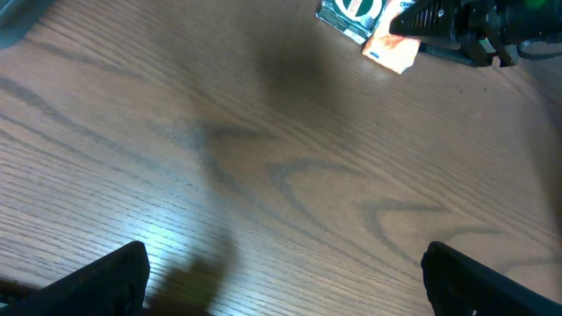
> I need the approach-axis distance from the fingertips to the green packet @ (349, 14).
26 centimeters
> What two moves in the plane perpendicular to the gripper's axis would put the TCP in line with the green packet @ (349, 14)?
right: 7 centimeters; up: 8 centimeters
